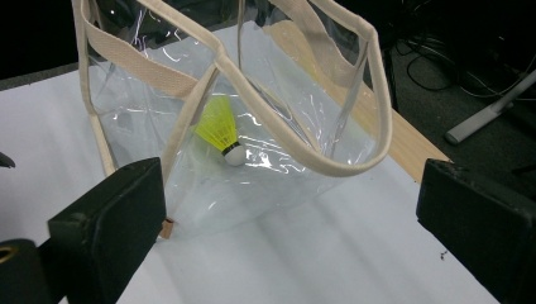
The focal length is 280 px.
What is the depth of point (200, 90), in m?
0.193
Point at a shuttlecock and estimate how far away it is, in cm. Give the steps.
Location: (216, 126)
Edges: (202, 138), (236, 128)
Size in the image = √((236 − 202)² + (138 − 128)²) = 35 px
Physical size ≈ 4.7 cm
Distance from the camera = focal length × physical size / size in the image = 280 × 4.7 / 35 = 37.6 cm
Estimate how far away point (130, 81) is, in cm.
38.2
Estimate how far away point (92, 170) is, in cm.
32.4
